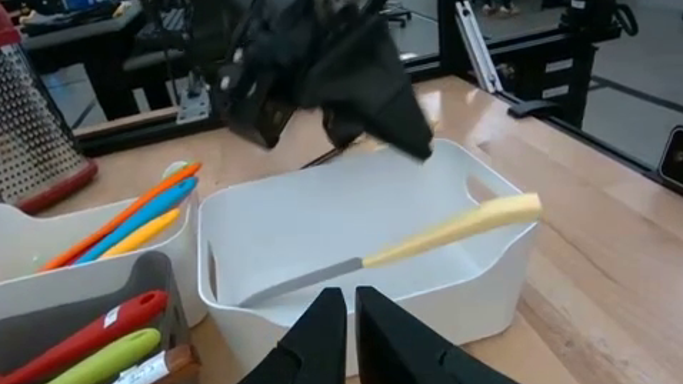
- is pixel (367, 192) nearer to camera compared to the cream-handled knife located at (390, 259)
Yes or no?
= no
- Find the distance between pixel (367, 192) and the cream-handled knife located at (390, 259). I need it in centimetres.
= 9
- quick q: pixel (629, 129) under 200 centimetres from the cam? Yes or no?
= no
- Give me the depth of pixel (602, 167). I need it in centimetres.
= 45
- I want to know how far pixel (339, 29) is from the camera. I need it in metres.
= 0.28
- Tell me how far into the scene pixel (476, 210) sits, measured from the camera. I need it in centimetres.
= 27
